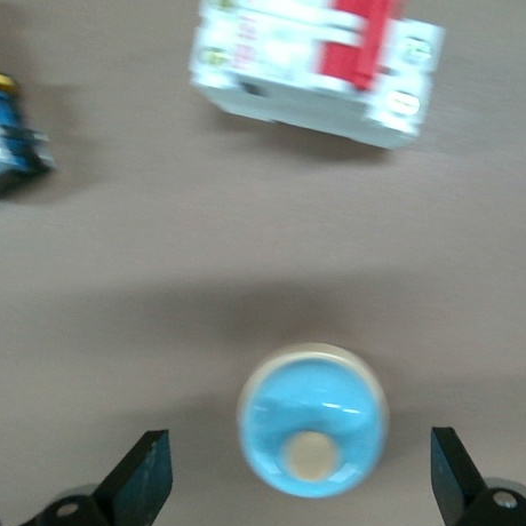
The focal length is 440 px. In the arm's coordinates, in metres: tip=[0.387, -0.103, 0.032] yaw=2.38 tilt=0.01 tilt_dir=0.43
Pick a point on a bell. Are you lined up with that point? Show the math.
Bell: pixel (311, 431)
Spot straight below the gripper: (300, 436)
Gap right in the image ~ 0.004 m
Gap up in the image ~ 0.001 m
Image right, in the arm's axes = (cos(yaw), sin(yaw)) = (cos(2.38), sin(2.38)) = (-0.724, 0.690)
Image up, in the arm's axes = (-sin(yaw), cos(yaw)) = (-0.690, -0.724)
Move = gap right * image right + gap up * image up = 0.004 * (-0.724, 0.690) + 0.001 * (-0.690, -0.724) = (-0.004, 0.002) m
New position = tip + move = (0.387, -0.103) + (-0.004, 0.002) = (0.383, -0.101) m
Length of the move = sqrt((-0.004)**2 + 0.002**2) = 0.004 m
Lined up (within 0.02 m)? 0.004 < 0.02, so yes
